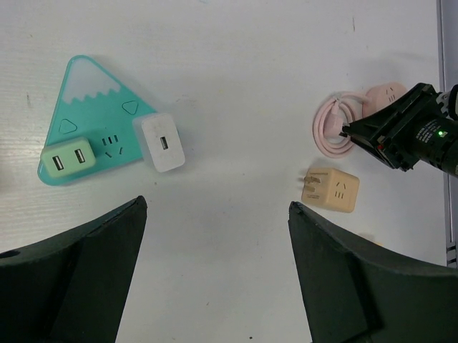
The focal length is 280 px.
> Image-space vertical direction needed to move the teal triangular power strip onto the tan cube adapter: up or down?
down
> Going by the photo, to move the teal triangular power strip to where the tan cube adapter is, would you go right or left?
right
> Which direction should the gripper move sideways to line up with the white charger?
left
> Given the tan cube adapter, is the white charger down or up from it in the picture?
up
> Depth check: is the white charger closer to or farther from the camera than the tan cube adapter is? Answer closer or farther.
closer
